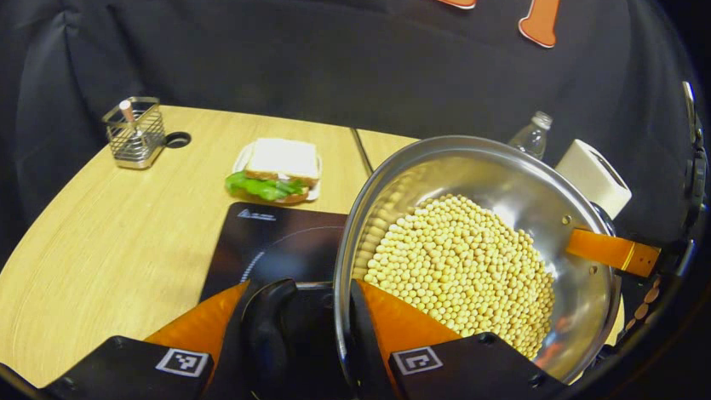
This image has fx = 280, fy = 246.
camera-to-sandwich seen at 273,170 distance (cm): 37
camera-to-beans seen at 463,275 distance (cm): 21
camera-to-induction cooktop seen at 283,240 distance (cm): 28
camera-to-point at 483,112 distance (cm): 65
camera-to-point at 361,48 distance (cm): 50
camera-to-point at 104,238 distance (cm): 23
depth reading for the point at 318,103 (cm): 60
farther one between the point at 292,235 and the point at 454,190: point at 292,235
